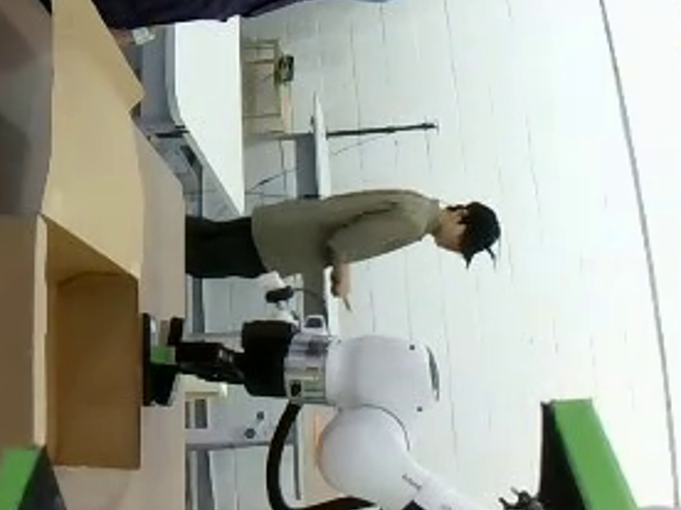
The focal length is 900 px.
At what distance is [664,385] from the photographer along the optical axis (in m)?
4.135

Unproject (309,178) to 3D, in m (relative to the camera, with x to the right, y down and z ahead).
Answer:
(-0.127, -0.317, 3.708)

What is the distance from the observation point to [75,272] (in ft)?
2.649

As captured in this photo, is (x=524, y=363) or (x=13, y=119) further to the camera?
(x=524, y=363)

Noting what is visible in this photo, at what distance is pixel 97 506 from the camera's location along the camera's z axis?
894 mm

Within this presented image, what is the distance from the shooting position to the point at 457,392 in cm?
426.3

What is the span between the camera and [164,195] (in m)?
1.220

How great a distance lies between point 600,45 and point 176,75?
362.5 cm

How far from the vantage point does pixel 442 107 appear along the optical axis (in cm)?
450.9

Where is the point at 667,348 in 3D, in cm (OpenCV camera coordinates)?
(159.8, 47.2, 416.4)

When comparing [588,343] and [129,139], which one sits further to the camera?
[588,343]

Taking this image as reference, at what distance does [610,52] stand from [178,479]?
3891mm

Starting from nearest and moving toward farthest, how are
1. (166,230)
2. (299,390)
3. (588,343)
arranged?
1. (299,390)
2. (166,230)
3. (588,343)

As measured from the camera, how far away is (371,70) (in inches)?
181.17

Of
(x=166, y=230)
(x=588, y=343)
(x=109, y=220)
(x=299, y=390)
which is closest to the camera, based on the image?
(x=109, y=220)

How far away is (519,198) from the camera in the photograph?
4378 mm

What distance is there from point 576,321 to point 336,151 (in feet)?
4.841

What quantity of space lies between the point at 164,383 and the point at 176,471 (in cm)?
17.3

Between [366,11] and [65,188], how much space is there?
4.229 metres

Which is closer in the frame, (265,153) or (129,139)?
(129,139)

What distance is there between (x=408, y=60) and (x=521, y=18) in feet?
2.146

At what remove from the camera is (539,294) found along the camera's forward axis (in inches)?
168.91

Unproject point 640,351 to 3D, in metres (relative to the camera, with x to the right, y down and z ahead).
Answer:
(1.461, 0.481, 4.182)
